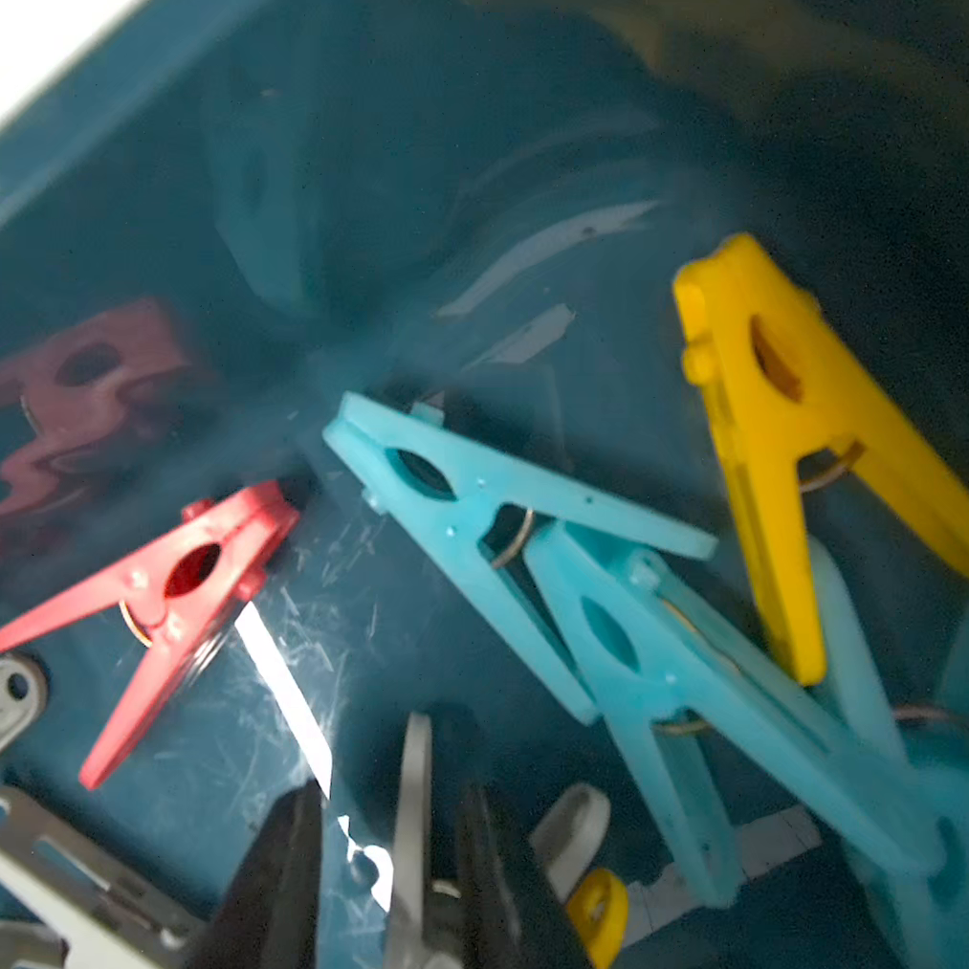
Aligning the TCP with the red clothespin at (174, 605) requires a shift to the left.
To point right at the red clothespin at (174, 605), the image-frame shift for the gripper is up.
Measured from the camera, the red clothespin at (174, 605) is 4 inches away.
